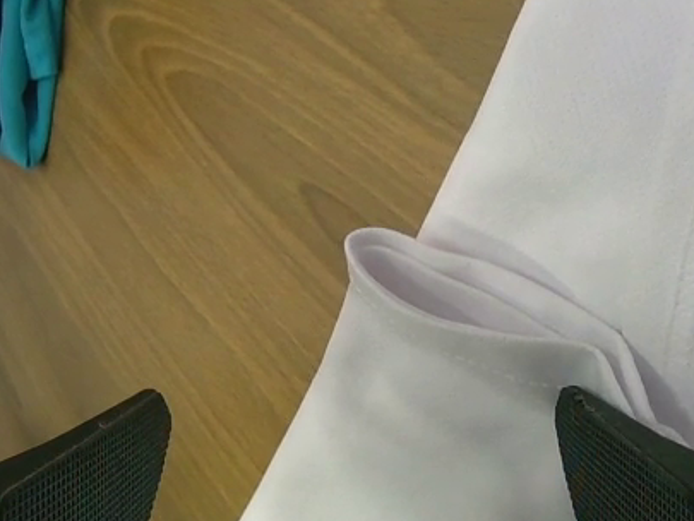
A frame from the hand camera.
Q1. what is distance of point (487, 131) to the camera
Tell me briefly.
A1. The range from the camera to point (487, 131) is 16.7 centimeters.

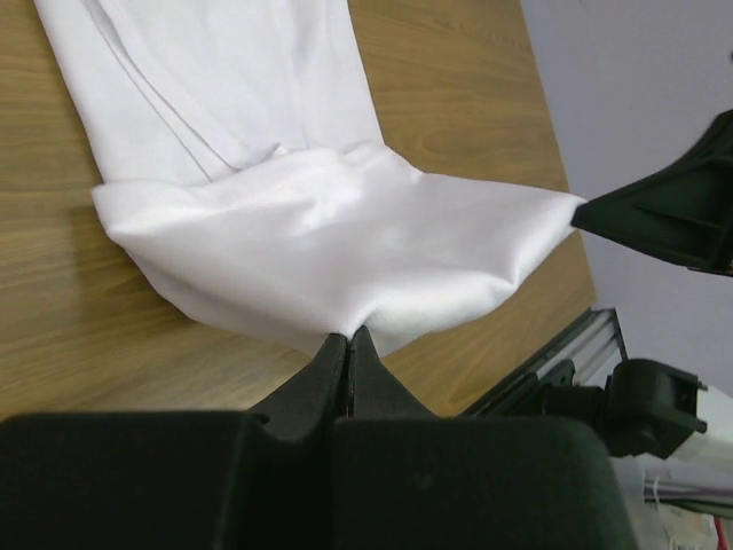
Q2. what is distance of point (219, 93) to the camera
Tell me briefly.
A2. The range from the camera to point (219, 93) is 28.0 centimeters.

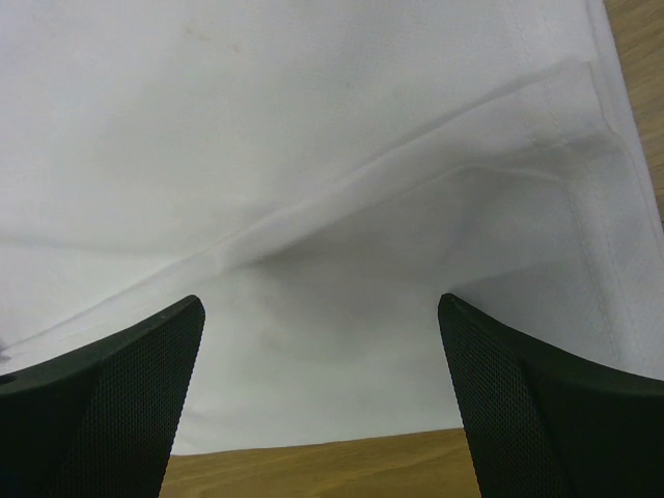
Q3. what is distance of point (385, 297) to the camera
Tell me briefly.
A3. The range from the camera to point (385, 297) is 16.0 centimeters.

